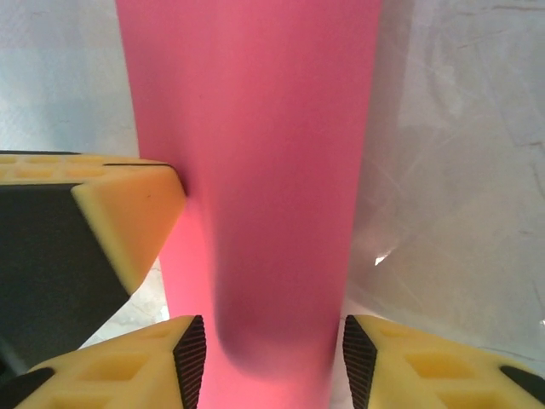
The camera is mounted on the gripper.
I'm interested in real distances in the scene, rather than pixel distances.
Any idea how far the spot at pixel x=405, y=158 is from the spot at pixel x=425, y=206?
1.3 centimeters
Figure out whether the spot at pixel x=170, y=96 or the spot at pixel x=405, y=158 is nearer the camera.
The spot at pixel x=405, y=158
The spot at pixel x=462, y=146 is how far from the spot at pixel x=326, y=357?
7.3 centimeters
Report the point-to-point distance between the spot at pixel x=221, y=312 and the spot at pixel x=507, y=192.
8.6 centimeters
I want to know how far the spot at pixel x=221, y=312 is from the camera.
11.0 centimeters
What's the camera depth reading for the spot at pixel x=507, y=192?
7.0 centimeters
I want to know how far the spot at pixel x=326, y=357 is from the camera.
10.5 centimeters
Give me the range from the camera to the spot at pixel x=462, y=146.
7.2 centimeters
